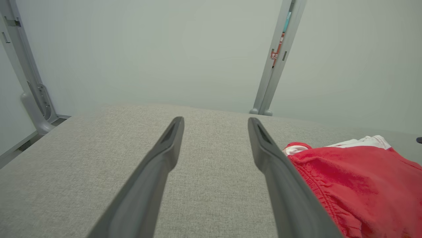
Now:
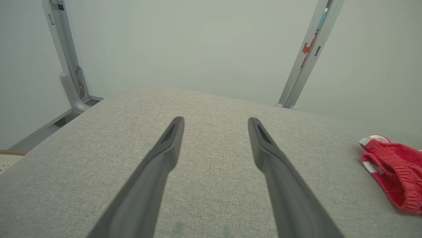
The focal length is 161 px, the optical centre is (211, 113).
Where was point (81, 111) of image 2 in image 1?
[47, 132]
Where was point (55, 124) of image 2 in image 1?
[19, 149]
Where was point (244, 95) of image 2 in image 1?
[219, 103]
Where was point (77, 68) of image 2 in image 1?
[40, 87]
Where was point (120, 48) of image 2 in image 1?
[86, 63]
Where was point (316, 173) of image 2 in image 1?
hidden
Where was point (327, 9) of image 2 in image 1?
[290, 13]
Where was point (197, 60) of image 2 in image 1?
[168, 71]
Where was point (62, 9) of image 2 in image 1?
[19, 25]
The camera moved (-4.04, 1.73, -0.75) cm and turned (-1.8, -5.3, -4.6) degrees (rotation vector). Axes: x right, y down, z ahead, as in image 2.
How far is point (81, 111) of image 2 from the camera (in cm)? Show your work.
In image 1: (47, 132)
Lens distortion: too large to triangulate
Depth by eye ~ 75.1 cm
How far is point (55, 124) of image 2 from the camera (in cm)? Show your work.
In image 1: (19, 149)
Lens distortion: too large to triangulate
Depth by eye ~ 68.1 cm
